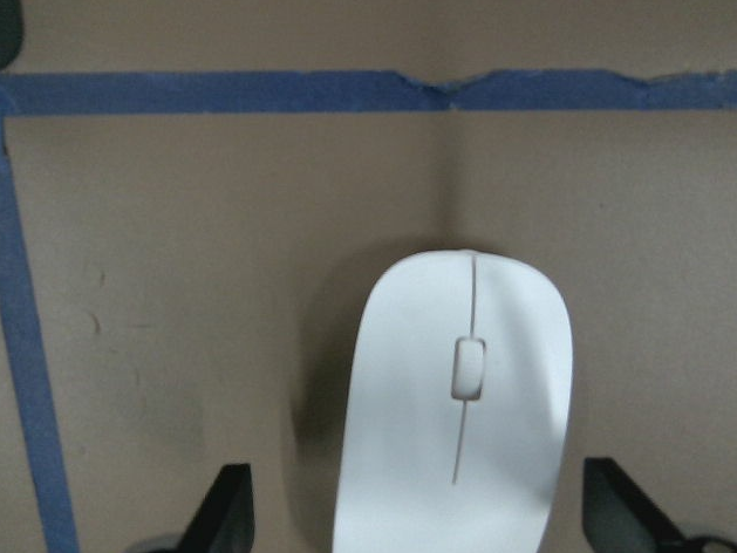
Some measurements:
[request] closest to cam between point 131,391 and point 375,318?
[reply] point 375,318
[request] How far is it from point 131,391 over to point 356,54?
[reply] 4.4 inches
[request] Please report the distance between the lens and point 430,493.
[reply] 5.6 inches
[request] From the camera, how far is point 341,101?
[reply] 5.4 inches
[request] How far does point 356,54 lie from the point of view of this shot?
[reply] 5.3 inches
